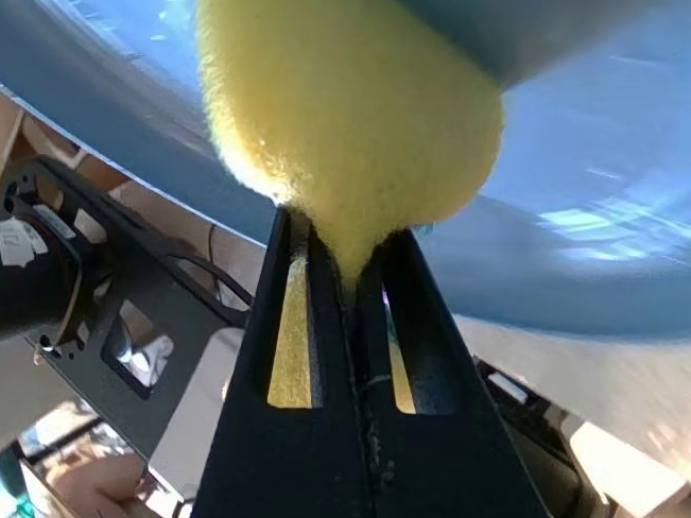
- Quick one: depth of the point at x=563, y=376? No need to be exact.
- 278 mm
- Which sits closer to the camera, the point at x=685, y=427 or the point at x=46, y=196, in this frame?
- the point at x=685, y=427
- Let me know whether the point at x=110, y=301 is farther from the camera than 400 mm.
- yes
- In this picture, how far from the camera is the point at x=224, y=358? No need to be exact.
- 428 mm
- For this image, determine the depth of the point at x=67, y=239. No need to be exact.
- 454 mm
- How far into the scene is the point at x=104, y=292, counting from the camera? No need to be exact.
- 472 mm
- What's the 3D distance the point at x=104, y=292 to the point at x=46, y=196? No need to be exact.
- 80 mm
